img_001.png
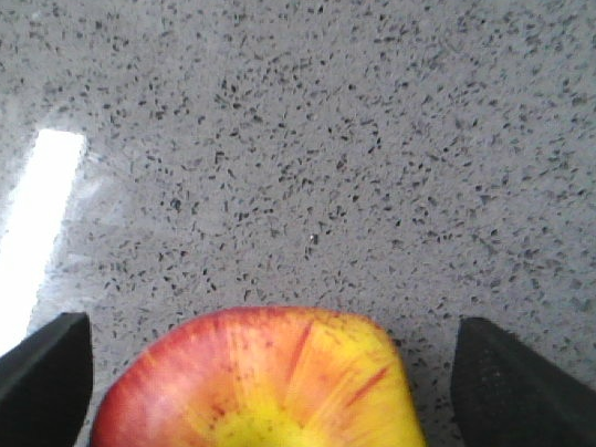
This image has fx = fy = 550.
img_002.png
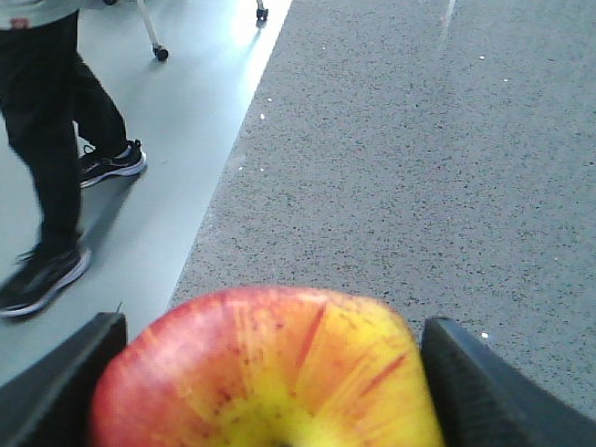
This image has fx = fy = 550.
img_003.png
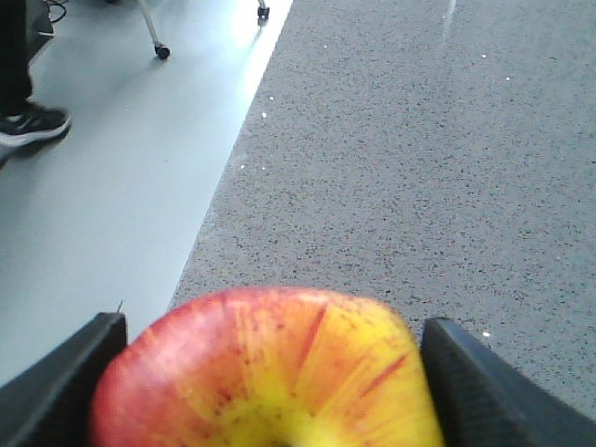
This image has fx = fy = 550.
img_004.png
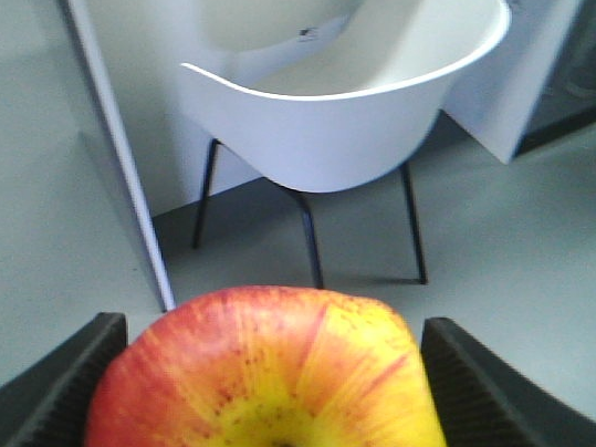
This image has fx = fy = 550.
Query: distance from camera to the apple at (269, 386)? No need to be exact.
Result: Somewhere near 10 centimetres.
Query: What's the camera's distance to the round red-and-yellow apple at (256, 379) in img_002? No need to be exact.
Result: Approximately 9 centimetres.
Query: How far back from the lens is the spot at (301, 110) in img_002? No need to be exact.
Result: It's about 64 centimetres away.
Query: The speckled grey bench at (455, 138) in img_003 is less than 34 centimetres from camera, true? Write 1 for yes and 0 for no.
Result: 0
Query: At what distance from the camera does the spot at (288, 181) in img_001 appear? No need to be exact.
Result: Its depth is about 17 centimetres.
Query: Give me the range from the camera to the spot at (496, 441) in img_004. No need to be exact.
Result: Around 8 centimetres.
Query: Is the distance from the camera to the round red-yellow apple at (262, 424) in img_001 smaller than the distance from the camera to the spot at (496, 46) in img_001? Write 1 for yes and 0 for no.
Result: 1
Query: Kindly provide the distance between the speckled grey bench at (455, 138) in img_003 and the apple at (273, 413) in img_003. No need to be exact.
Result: 57 centimetres or so.
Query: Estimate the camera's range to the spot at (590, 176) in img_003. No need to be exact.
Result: It's about 58 centimetres away.
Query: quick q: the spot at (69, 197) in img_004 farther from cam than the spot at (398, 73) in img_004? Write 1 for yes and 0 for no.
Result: 1
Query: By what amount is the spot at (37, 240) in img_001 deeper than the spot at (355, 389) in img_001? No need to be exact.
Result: It's 7 centimetres farther away.
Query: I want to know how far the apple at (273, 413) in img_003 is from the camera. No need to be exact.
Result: About 9 centimetres from the camera.
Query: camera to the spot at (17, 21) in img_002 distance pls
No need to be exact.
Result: Roughly 110 centimetres from the viewpoint.
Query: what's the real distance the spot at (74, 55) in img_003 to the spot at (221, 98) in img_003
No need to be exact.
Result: That's roughly 66 centimetres.
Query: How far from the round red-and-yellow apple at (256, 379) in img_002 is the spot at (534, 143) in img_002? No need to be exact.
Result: roughly 60 centimetres
